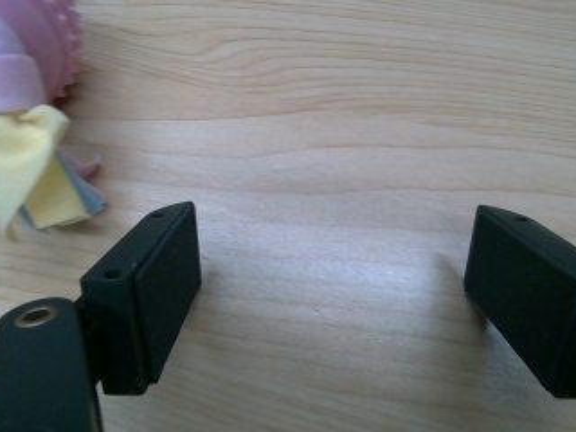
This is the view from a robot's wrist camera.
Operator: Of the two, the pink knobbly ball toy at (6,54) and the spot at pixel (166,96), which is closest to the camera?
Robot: The pink knobbly ball toy at (6,54)
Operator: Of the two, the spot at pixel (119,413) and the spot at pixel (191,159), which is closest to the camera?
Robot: The spot at pixel (119,413)
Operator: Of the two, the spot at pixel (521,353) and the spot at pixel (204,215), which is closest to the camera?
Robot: The spot at pixel (521,353)
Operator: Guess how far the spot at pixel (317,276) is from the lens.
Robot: 104 millimeters
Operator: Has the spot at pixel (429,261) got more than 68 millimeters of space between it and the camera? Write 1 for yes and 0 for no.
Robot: 1
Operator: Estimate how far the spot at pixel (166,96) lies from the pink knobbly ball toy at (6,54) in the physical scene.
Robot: 50 millimeters
